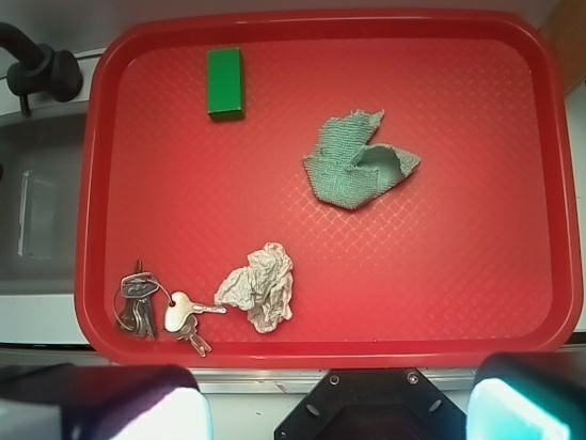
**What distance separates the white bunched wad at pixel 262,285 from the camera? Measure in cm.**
The depth is 29 cm.

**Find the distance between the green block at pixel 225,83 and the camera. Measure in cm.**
31 cm.

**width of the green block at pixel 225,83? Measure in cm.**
Best guess: 3 cm.

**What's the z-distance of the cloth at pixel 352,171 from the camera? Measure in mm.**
Estimated at 299 mm.

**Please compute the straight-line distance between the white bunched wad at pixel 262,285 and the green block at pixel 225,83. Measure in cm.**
Estimated: 18 cm.

